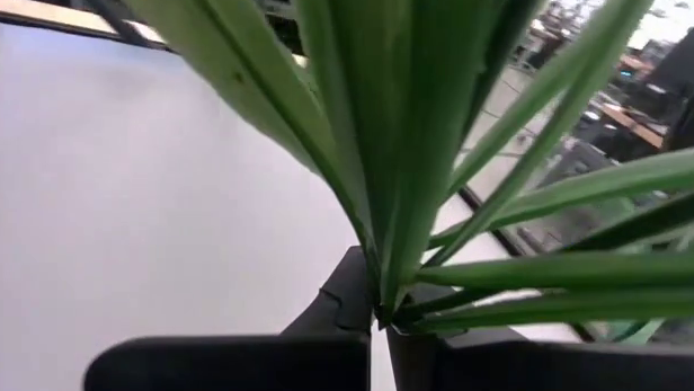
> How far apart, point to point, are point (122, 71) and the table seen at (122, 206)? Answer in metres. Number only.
0.298
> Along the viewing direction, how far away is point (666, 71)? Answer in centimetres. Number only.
241.7
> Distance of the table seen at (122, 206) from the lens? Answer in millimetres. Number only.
390
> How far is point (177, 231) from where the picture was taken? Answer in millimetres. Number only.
394
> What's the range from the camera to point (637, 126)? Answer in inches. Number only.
84.6
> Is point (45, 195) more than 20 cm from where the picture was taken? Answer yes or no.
Yes
